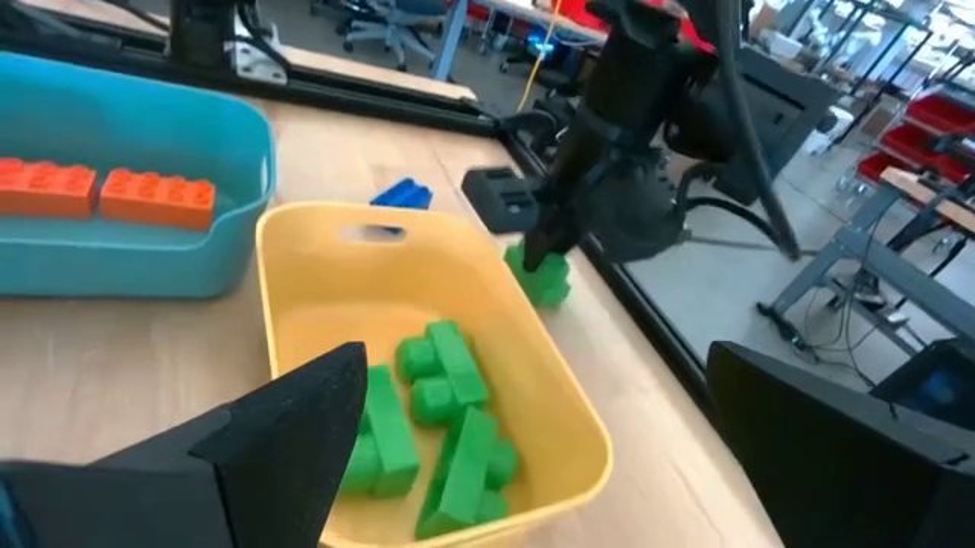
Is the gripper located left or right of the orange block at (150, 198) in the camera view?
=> right
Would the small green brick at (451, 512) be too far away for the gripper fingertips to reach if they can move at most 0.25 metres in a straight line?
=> no
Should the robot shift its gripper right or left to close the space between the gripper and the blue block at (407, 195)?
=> left
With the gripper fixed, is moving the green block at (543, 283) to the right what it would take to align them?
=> no
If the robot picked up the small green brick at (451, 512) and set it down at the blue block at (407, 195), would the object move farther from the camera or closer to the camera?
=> farther
